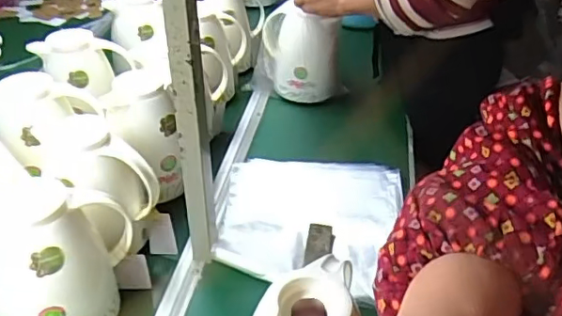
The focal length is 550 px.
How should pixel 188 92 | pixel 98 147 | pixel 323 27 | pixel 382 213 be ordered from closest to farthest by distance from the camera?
pixel 188 92 < pixel 98 147 < pixel 382 213 < pixel 323 27

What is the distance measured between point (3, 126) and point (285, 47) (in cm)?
66.6

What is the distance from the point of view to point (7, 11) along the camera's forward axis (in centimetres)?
206.8

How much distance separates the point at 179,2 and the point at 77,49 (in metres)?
0.568

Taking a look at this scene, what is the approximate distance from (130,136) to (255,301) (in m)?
0.357

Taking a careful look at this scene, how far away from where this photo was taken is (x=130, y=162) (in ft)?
2.725

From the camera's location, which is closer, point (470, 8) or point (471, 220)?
point (471, 220)

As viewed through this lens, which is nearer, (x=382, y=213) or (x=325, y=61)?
(x=382, y=213)

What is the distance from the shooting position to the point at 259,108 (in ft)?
4.553

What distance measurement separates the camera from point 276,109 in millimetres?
1412

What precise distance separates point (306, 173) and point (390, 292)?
0.809m

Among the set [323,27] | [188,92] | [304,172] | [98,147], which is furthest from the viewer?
[323,27]

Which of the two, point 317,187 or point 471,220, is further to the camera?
point 317,187

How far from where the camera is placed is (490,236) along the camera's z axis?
0.287 meters

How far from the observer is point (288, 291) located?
1.968ft

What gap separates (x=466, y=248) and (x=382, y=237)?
0.664 m

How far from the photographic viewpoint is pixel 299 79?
1393 millimetres

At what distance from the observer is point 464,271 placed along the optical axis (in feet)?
0.912

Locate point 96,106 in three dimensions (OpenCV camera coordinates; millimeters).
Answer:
(-326, -92, 984)

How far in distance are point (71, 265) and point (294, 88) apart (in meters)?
0.823

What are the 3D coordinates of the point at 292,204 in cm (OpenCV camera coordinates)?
(2.3, 8.4, 101.5)

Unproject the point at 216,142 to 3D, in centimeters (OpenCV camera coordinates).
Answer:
(-13.4, -3.4, 116.2)

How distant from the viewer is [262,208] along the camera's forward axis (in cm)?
98.9
